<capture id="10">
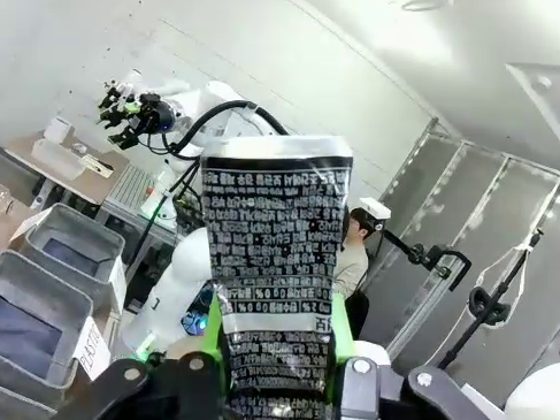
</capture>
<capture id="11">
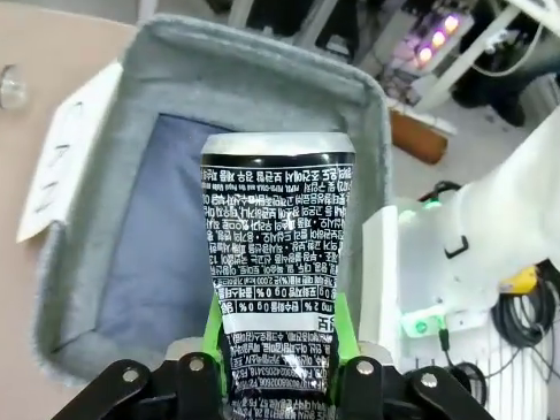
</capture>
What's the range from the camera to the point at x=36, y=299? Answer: Relative to the camera, the point at x=36, y=299 sits at a depth of 0.6 ft.
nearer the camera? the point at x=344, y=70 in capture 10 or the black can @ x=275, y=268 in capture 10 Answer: Of the point at x=344, y=70 in capture 10 and the black can @ x=275, y=268 in capture 10, the shallower in depth is the black can @ x=275, y=268 in capture 10.
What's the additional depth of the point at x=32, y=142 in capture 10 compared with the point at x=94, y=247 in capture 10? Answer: The depth of the point at x=32, y=142 in capture 10 exceeds that of the point at x=94, y=247 in capture 10 by 3.1 ft.
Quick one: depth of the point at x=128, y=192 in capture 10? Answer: The distance from the camera to the point at x=128, y=192 in capture 10 is 7.6 ft.
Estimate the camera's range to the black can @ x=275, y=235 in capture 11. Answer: The z-distance from the camera to the black can @ x=275, y=235 in capture 11 is 0.4 ft.
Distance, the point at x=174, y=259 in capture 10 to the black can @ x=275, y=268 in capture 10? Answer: The straight-line distance between the point at x=174, y=259 in capture 10 and the black can @ x=275, y=268 in capture 10 is 3.2 ft.
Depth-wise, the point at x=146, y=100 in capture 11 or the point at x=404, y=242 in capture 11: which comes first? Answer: Looking at the point at x=146, y=100 in capture 11 and the point at x=404, y=242 in capture 11, what sits nearer the lens is the point at x=146, y=100 in capture 11.
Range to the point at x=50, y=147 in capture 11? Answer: The depth of the point at x=50, y=147 in capture 11 is 0.9 ft.
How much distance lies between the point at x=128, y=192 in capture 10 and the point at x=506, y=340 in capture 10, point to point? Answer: The straight-line distance between the point at x=128, y=192 in capture 10 and the point at x=506, y=340 in capture 10 is 8.2 ft.
